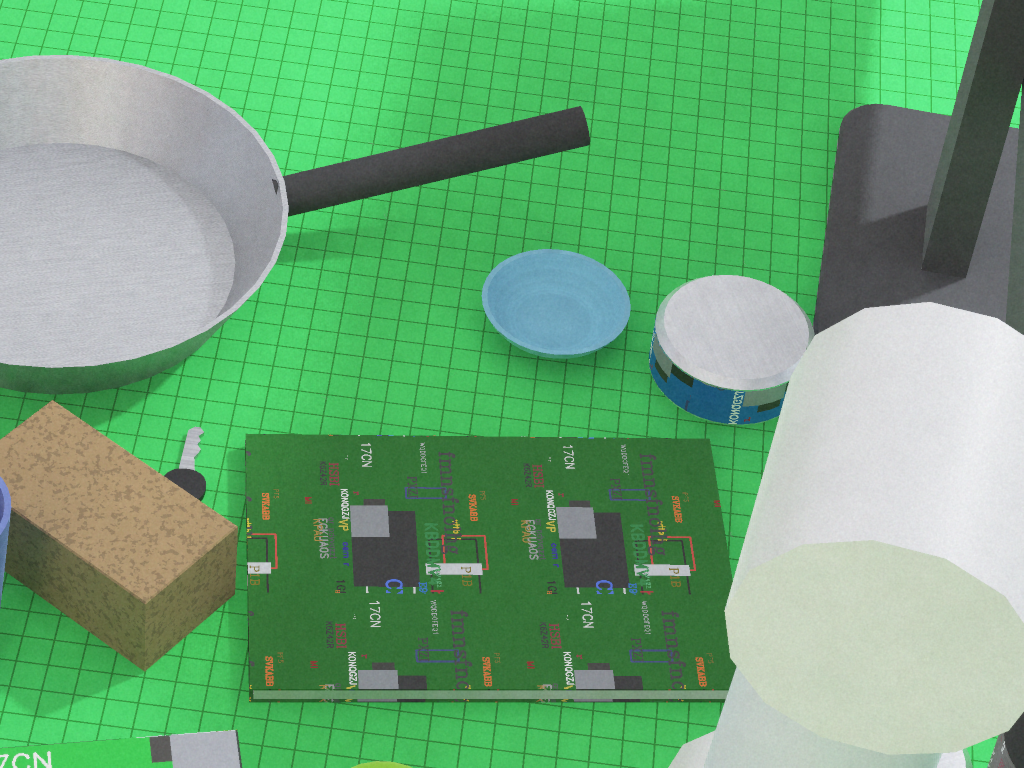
depth to the can @ (728, 348) ... 154 cm
measured depth of the bowl @ (555, 303) ... 160 cm
the box @ (111, 537) camera range ... 139 cm
the key @ (187, 468) vs the spot at pixel (775, 511) nearer ... The spot at pixel (775, 511)
farther from viewpoint the spot at pixel (458, 514) vs the spot at pixel (862, 378) ... The spot at pixel (458, 514)
the spot at pixel (739, 517) camera depth ... 151 cm
real distance the bowl @ (555, 303) to the box @ (111, 537) ... 32 cm
the spot at pixel (201, 535) camera depth ... 140 cm
